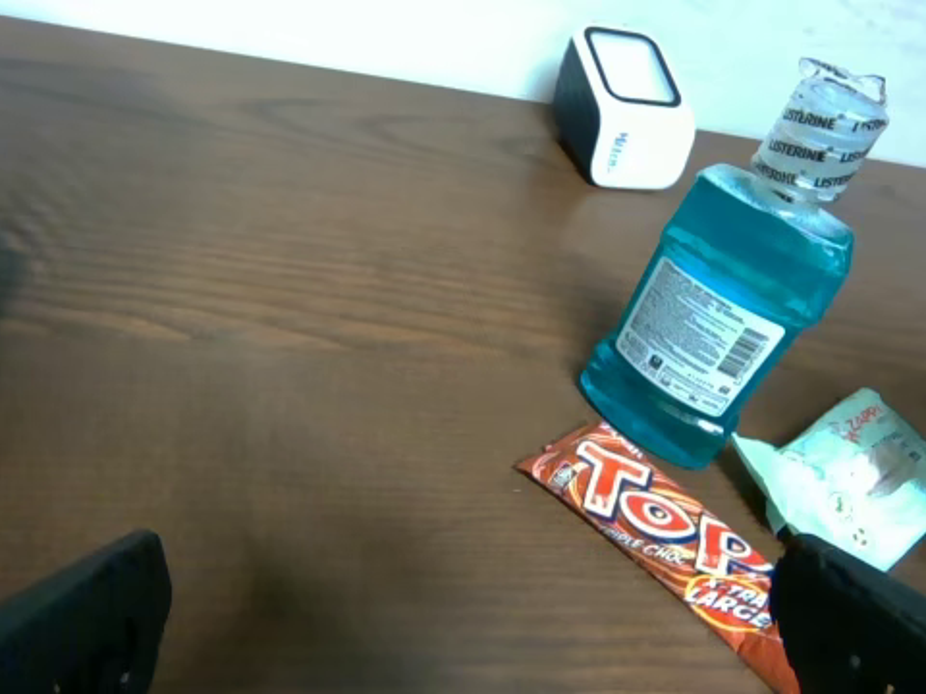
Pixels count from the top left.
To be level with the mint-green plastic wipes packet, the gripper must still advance 162mm.
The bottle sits 193mm from the gripper's fingertips.
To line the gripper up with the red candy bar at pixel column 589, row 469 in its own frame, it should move 54mm to the right and 95mm down.
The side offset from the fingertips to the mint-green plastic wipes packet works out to 183mm to the right.
